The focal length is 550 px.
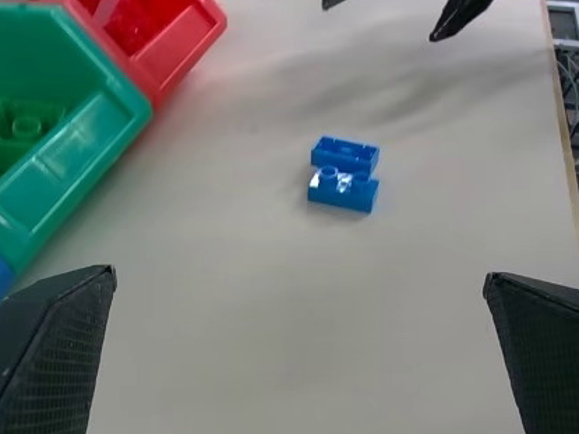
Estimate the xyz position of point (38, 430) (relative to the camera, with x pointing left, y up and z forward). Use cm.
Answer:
(3.1, -2.6, 6.4)

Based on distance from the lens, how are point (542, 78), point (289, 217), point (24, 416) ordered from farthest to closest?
point (542, 78) → point (289, 217) → point (24, 416)

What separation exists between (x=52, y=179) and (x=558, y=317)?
0.639 ft

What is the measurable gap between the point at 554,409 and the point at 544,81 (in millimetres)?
329

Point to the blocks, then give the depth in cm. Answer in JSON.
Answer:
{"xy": [345, 173], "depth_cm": 27.3}

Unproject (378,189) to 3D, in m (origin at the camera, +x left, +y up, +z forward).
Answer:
(-0.044, 0.014, 0.279)

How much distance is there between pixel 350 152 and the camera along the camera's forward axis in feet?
0.92

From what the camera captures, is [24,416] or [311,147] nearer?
[24,416]

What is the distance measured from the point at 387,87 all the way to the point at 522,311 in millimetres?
284

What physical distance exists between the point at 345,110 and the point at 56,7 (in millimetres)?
166

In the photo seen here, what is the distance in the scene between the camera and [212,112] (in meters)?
0.33

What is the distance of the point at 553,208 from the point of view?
0.27 meters

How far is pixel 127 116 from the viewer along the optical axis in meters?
0.26

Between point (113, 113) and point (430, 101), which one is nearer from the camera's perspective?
point (113, 113)

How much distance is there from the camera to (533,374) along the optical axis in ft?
0.28

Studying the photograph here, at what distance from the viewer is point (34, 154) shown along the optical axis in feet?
0.71

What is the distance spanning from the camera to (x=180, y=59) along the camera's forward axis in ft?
1.02

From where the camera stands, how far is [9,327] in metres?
0.07
